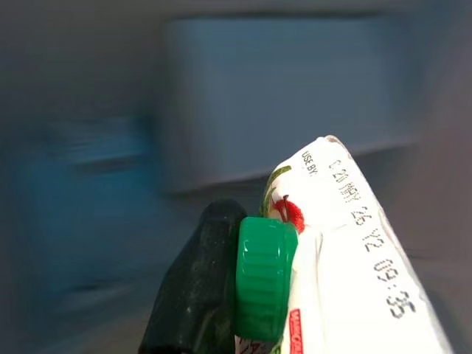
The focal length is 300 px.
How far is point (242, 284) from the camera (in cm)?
6.4
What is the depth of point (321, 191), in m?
0.079
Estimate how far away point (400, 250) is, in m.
0.066
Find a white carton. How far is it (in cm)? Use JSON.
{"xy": [347, 258], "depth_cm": 6.4}
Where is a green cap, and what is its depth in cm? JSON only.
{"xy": [262, 276], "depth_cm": 6.4}
